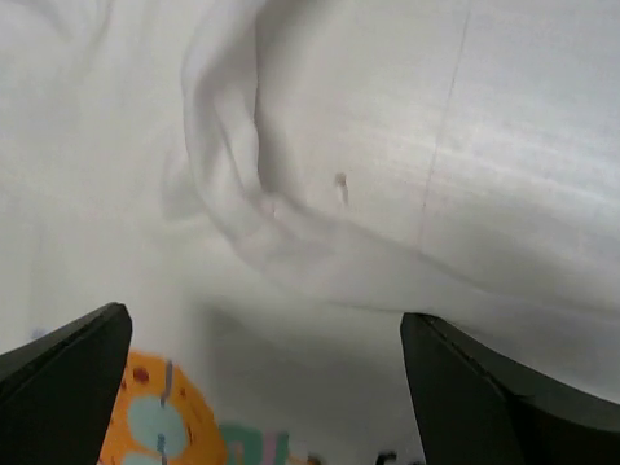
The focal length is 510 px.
What's nearer the camera in this picture, point (26, 196) or point (202, 421)? Answer: Point (202, 421)
If I drew a straight line from point (202, 421) to point (511, 185), how long would it be, in cm? Answer: 13.7 cm
What is the distance between the camera and point (209, 428), in cm? Answer: 18.7 cm
